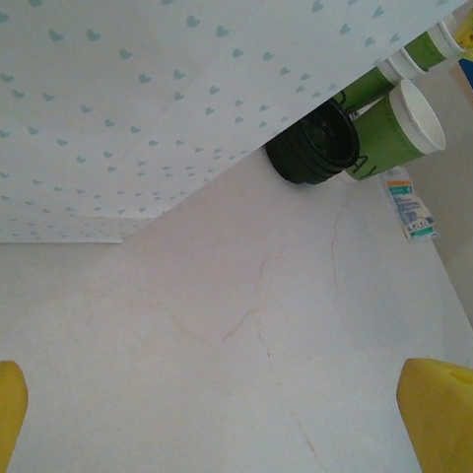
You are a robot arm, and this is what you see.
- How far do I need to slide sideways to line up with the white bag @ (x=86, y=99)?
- Approximately 37 millimetres to the left.
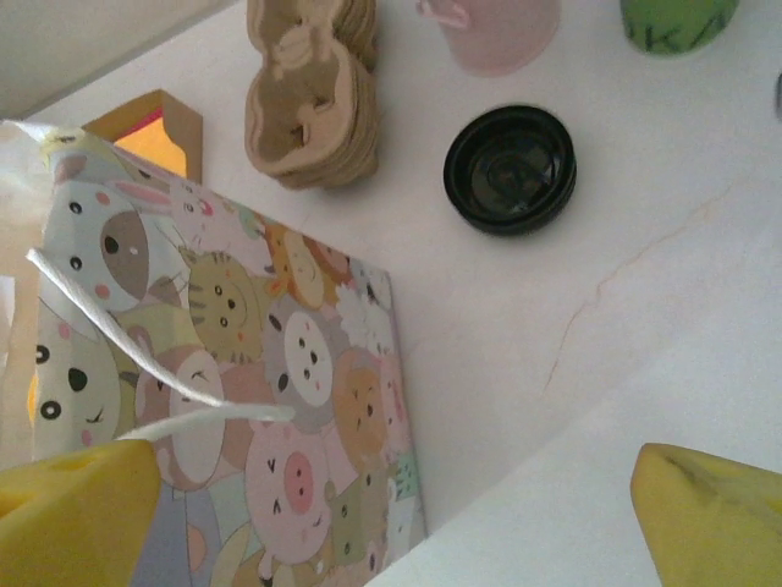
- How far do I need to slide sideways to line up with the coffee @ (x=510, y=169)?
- Approximately 84 millimetres to the right.
